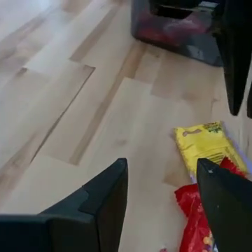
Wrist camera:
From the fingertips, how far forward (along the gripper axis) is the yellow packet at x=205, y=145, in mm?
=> 136 mm ahead.
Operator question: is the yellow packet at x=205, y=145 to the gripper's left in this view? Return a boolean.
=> False
